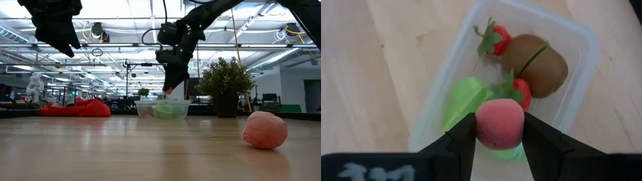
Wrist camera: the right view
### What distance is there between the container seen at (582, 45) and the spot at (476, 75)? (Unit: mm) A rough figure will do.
Roughly 129mm.

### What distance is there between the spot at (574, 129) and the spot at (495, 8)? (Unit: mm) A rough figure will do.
Roughly 172mm.

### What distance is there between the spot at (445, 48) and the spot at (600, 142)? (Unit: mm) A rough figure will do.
Roughly 212mm.

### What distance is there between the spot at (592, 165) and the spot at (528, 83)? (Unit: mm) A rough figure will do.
Roughly 111mm.

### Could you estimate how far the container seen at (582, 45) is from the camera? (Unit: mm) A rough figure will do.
Close to 189mm.

